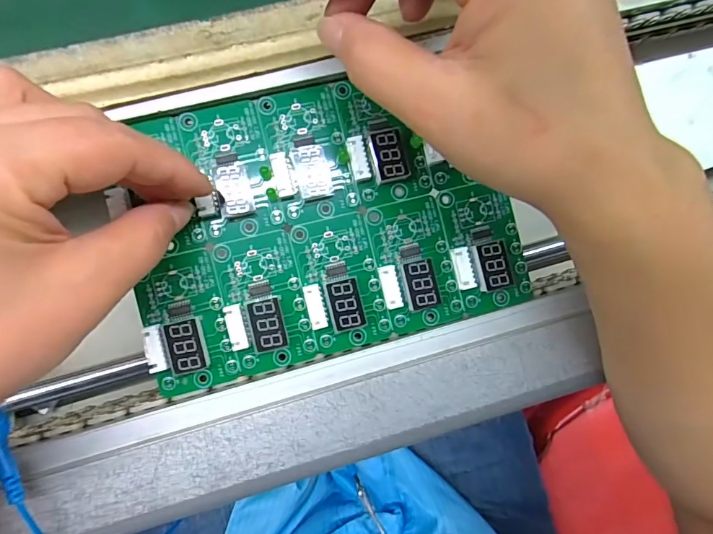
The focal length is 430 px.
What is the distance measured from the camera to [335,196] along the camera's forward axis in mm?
207

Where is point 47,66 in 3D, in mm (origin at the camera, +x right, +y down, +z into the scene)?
(-128, -83, 180)

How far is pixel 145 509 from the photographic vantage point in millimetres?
183

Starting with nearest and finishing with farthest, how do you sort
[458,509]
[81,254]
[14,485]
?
1. [81,254]
2. [14,485]
3. [458,509]

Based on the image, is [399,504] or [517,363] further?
[399,504]

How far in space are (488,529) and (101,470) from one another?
0.28m

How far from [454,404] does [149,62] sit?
201mm

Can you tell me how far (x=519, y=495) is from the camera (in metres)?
0.37

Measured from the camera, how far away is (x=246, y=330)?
195 mm

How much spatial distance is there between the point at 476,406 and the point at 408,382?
0.03 meters

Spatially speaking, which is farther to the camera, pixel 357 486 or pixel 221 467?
pixel 357 486

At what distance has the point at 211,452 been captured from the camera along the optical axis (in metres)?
0.19

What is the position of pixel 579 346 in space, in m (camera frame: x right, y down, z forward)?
(0.105, 0.037, 0.205)

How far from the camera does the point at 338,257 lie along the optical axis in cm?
20.6

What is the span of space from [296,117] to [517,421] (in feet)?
1.11

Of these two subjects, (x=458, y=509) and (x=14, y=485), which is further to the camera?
(x=458, y=509)

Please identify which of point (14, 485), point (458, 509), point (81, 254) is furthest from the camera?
point (458, 509)

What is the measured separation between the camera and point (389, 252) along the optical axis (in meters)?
0.21

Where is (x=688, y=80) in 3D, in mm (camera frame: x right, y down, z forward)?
(218, -123, 286)

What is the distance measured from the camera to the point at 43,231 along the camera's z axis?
0.13 metres

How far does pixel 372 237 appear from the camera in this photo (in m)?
0.21

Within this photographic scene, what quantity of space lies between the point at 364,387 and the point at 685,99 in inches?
11.24

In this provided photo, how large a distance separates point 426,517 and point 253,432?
0.678 ft
